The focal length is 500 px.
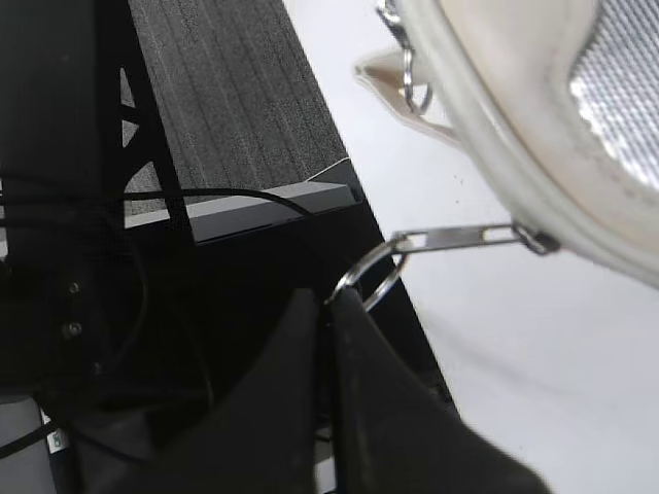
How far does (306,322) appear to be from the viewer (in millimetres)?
100

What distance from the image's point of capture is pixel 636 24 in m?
0.094

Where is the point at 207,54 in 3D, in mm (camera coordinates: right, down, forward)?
(-325, -457, 1330)

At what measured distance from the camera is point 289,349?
91 mm

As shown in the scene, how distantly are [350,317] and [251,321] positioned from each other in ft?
1.318

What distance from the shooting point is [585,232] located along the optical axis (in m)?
0.093

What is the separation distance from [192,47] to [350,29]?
3.934 ft

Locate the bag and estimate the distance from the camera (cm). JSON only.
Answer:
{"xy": [504, 82], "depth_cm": 10.5}

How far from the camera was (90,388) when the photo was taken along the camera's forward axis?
12.01 inches

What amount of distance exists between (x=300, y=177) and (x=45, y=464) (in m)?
0.832

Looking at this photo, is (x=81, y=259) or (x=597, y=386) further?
(x=81, y=259)

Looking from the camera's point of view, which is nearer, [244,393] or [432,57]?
[244,393]

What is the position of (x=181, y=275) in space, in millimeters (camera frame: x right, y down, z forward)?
(-141, 44, 477)

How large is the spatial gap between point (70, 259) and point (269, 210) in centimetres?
41.1

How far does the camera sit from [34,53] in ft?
1.240

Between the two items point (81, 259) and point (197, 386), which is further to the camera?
point (197, 386)

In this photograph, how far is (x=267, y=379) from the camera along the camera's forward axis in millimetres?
82

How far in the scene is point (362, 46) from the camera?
0.920ft
